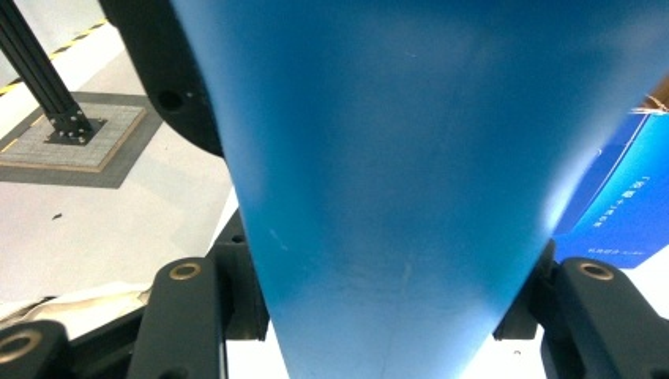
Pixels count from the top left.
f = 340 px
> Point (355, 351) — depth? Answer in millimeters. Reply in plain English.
From the viewpoint of this photo, point (355, 351) is 75 millimeters away.
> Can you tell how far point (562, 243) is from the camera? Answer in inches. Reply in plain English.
Looking through the camera, point (562, 243) is about 10.9 inches away.
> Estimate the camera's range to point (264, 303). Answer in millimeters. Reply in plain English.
Seen from the camera, point (264, 303) lies at a depth of 80 millimeters.
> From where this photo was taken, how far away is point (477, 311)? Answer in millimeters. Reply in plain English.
The z-distance from the camera to point (477, 311) is 68 millimeters.
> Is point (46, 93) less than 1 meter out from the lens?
yes
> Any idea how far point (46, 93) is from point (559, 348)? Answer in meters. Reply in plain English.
Point (559, 348) lies at a distance from point (46, 93) of about 0.742 meters.
